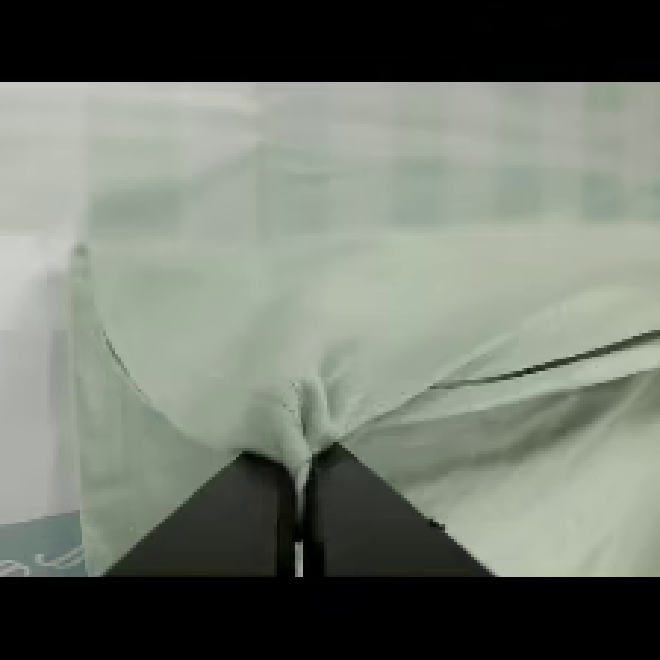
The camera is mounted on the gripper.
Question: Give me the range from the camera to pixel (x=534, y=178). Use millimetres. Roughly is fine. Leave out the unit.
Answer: 416

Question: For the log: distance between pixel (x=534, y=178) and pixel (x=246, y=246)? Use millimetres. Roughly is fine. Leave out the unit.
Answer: 195

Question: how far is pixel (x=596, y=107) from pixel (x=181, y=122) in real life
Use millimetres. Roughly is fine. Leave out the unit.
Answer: 278

